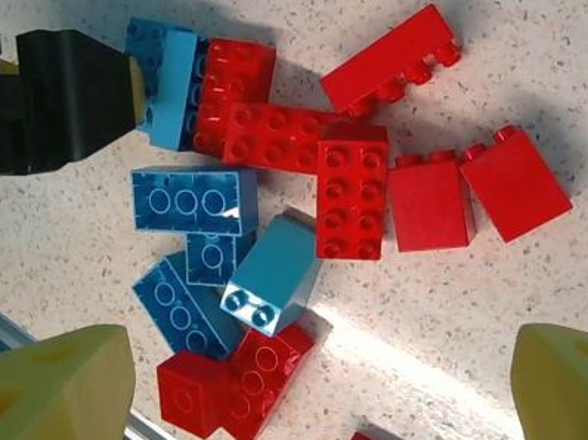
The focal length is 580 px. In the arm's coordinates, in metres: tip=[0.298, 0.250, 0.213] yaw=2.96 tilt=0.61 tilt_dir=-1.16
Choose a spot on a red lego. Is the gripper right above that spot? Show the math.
Red lego: at (350, 149)
Going straight down, the gripper lands at: (461, 227)
Offset right in the picture ≈ -0.046 m
Offset up in the picture ≈ 0.035 m
Picture right, in the arm's axes = (cos(yaw), sin(yaw)) = (cos(2.96), sin(2.96)) = (-0.984, 0.181)
Picture up, in the arm's axes = (-sin(yaw), cos(yaw)) = (-0.181, -0.984)
Move = offset right * picture right + offset up * picture up = -0.046 * (-0.984, 0.181) + 0.035 * (-0.181, -0.984) = (0.039, -0.043) m
Goal = tip + move = (0.298, 0.250) + (0.039, -0.043) = (0.337, 0.207) m
Distance to move = sqrt(0.039^2 + (-0.043)^2) = 0.058 m
Lined up (within 0.02 m)? 0.058 >= 0.02, so no
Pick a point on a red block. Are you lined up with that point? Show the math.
Red block: at (522, 197)
Going straight down, the gripper lands at: (461, 227)
Offset right in the picture ≈ 0.026 m
Offset up in the picture ≈ 0.014 m
Picture right, in the arm's axes = (cos(yaw), sin(yaw)) = (cos(2.96), sin(2.96)) = (-0.984, 0.181)
Picture up, in the arm's axes = (-sin(yaw), cos(yaw)) = (-0.181, -0.984)
Move = offset right * picture right + offset up * picture up = 0.026 * (-0.984, 0.181) + 0.014 * (-0.181, -0.984) = (-0.028, -0.009) m
Goal = tip + move = (0.298, 0.250) + (-0.028, -0.009) = (0.270, 0.241) m
Distance to move = sqrt((-0.028)^2 + (-0.009)^2) = 0.029 m
Lined up (within 0.02 m)? 0.029 >= 0.02, so no
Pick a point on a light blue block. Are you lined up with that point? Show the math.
Light blue block: at (269, 290)
Going straight down, the gripper lands at: (461, 227)
Offset right in the picture ≈ -0.092 m
Offset up in the picture ≈ -0.033 m
Picture right, in the arm's axes = (cos(yaw), sin(yaw)) = (cos(2.96), sin(2.96)) = (-0.984, 0.181)
Picture up, in the arm's axes = (-sin(yaw), cos(yaw)) = (-0.181, -0.984)
Move = offset right * picture right + offset up * picture up = -0.092 * (-0.984, 0.181) + (-0.033) * (-0.181, -0.984) = (0.097, 0.016) m
Goal = tip + move = (0.298, 0.250) + (0.097, 0.016) = (0.395, 0.266) m
Distance to move = sqrt(0.097^2 + 0.016^2) = 0.098 m
Lined up (within 0.02 m)? 0.098 >= 0.02, so no
